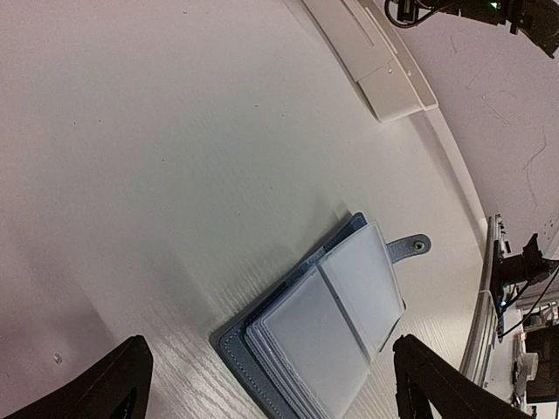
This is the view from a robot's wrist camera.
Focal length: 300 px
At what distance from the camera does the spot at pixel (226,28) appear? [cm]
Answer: About 22.2 cm from the camera.
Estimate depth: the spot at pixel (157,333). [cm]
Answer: Around 12.7 cm.
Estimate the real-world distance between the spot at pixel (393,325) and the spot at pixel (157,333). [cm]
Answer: Close to 19.2 cm.
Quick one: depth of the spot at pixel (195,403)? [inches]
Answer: Looks like 4.9 in.
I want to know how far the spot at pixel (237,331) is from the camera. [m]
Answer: Somewhere near 0.150 m.
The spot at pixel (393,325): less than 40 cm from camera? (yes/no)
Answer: Yes
